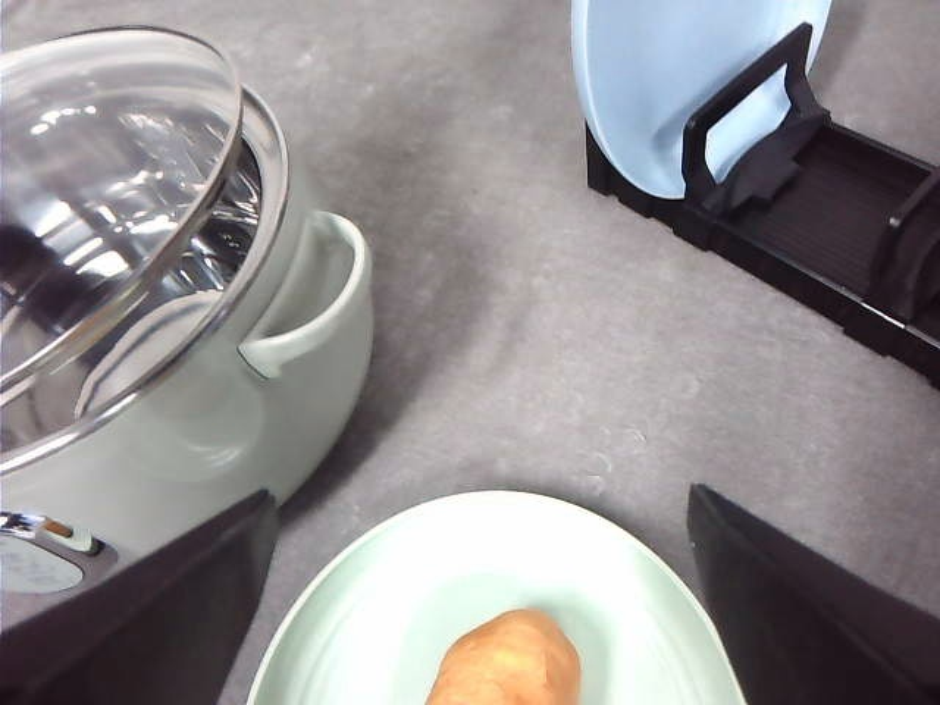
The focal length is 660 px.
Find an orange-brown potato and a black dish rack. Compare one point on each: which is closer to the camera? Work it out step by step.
Orange-brown potato: at (517, 660), depth: about 24.0 cm
Black dish rack: at (824, 212), depth: about 38.4 cm
Comparison: 24.0 < 38.4
Closer: orange-brown potato
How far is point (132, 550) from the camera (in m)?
0.281
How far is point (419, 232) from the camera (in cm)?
43.7
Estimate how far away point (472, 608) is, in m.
0.302
